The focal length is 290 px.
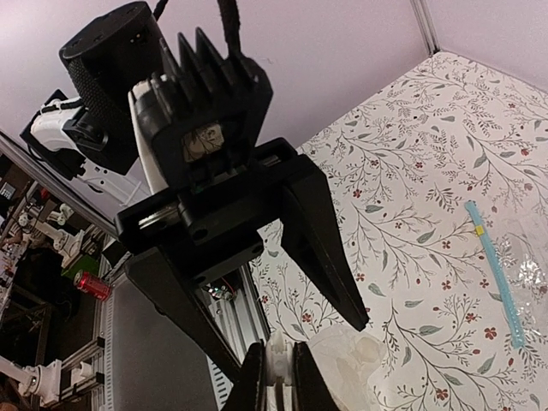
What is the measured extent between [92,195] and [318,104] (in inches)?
24.84

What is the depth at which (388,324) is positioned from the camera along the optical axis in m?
0.358

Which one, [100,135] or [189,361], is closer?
[100,135]

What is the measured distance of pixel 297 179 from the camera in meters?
0.139

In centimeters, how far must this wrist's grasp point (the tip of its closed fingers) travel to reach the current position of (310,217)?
6.4

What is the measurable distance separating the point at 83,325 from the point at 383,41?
3.219 m

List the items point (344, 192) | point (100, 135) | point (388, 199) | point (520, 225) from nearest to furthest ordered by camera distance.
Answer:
1. point (100, 135)
2. point (520, 225)
3. point (388, 199)
4. point (344, 192)

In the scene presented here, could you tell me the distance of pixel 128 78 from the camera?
13.8cm

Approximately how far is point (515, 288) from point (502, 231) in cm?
8.7

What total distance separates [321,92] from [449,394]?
2.211ft

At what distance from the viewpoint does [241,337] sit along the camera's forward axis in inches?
18.44

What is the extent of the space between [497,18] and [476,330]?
60.3 centimetres

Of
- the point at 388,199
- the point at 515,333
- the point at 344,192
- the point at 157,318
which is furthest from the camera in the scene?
the point at 157,318

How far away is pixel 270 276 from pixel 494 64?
70.3cm

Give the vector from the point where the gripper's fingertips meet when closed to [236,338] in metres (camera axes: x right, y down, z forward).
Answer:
(-0.069, 0.183, 0.379)

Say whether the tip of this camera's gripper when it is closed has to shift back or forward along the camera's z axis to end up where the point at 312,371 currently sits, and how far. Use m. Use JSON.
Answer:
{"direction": "back", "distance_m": 0.021}

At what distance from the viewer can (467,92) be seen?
504mm

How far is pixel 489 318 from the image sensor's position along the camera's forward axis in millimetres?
282

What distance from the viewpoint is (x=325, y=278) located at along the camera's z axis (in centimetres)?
15.2

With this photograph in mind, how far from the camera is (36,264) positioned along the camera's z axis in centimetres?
271.3

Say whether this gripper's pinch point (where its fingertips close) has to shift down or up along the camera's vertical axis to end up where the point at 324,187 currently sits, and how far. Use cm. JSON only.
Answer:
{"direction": "up", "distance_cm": 6.1}

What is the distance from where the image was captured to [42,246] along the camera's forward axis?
113.16 inches

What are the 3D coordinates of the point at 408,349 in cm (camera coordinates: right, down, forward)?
(17.4, 19.0, 32.1)

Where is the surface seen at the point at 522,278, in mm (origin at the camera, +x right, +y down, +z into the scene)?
(326, 98, 280)

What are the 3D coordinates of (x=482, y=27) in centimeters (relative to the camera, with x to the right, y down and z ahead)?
(47.1, -40.0, 46.2)

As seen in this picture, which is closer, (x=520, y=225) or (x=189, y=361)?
(x=520, y=225)

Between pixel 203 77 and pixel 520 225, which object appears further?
pixel 520 225
